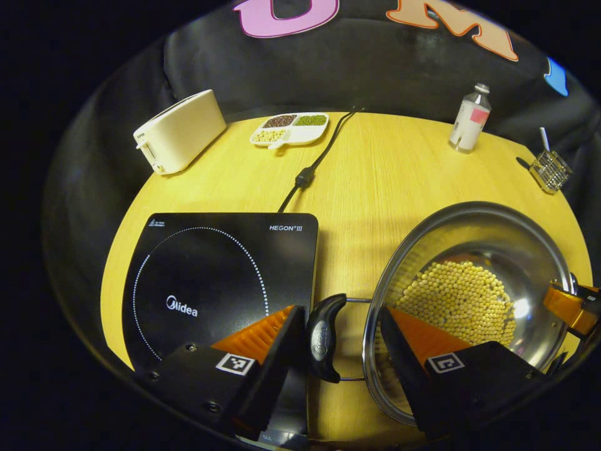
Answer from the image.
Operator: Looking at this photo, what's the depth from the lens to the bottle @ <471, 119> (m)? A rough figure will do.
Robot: 0.22 m
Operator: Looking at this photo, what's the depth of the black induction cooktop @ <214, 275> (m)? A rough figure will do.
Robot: 0.18 m
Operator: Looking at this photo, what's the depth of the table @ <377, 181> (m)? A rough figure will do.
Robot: 0.28 m
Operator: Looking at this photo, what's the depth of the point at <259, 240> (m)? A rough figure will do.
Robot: 0.19 m
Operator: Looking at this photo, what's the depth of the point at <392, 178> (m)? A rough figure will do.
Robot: 0.27 m
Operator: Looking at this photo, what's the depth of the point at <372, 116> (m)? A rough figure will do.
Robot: 0.41 m
